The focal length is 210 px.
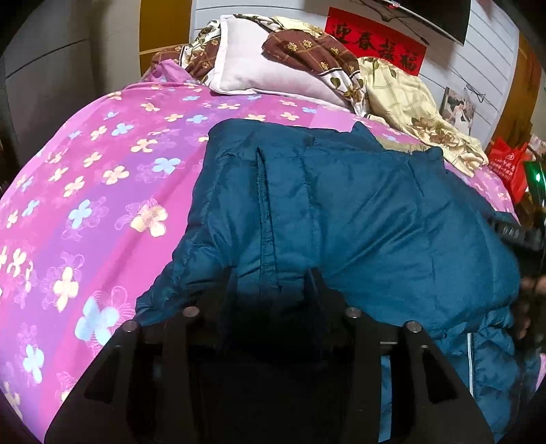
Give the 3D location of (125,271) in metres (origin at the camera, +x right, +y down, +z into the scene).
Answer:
(-0.115, 0.038, 0.136)

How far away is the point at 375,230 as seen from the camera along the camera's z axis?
126 mm

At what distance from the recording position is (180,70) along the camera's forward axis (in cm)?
49.1

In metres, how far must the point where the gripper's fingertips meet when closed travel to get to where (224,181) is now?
0.069

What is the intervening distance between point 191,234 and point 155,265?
0.056m

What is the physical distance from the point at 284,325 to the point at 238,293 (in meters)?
0.031

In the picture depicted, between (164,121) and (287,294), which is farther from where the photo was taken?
(164,121)

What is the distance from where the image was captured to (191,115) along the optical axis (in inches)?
13.35

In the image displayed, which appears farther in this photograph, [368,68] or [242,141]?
[368,68]

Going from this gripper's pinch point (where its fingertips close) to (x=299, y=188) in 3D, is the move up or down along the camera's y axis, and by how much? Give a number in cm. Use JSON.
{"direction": "up", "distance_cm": 5.7}

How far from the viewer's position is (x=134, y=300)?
0.409 feet

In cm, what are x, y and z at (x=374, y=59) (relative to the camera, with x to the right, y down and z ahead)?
(44.1, -69.4, 60.3)

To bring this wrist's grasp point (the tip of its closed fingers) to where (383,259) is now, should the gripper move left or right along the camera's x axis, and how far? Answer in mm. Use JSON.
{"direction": "right", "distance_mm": 73}

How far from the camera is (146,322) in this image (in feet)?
0.326

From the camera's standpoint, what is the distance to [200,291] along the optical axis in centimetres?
10.7

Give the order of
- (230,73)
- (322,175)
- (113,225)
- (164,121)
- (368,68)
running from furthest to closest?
(368,68), (230,73), (164,121), (113,225), (322,175)

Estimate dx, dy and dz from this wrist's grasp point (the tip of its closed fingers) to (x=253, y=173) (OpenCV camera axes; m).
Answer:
(-0.011, -0.069, 0.008)

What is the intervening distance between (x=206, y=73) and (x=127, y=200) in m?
0.605

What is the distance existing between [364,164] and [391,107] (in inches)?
27.40

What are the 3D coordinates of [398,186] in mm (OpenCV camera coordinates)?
(102, -30, 144)

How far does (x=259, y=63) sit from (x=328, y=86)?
0.199m

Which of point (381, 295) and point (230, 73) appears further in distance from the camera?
point (230, 73)

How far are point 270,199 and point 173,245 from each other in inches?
3.72

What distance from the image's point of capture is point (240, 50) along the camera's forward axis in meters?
0.431

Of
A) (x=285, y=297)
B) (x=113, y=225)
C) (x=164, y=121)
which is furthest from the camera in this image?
(x=164, y=121)

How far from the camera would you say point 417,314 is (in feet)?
0.343

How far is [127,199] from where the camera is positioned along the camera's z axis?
0.185 metres
